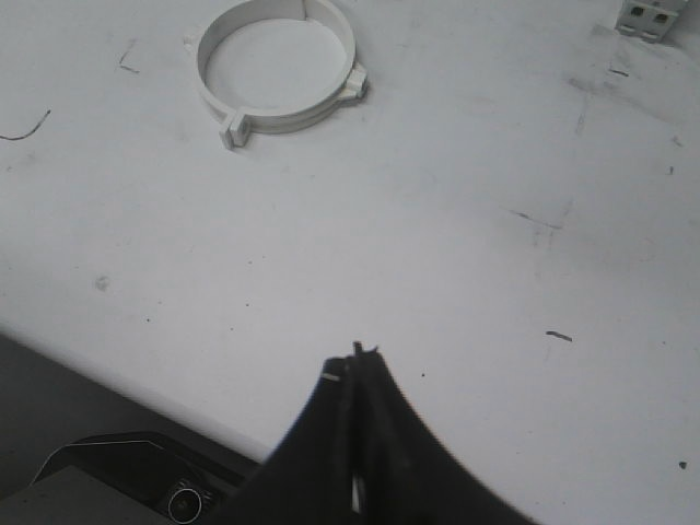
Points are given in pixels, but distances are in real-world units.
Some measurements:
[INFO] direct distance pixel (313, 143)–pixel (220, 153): 2.7 inches
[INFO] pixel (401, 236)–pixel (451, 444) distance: 5.2 inches
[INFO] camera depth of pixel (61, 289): 13.8 inches
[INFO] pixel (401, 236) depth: 14.2 inches
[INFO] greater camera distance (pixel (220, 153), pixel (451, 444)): pixel (220, 153)
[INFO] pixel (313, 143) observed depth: 15.4 inches
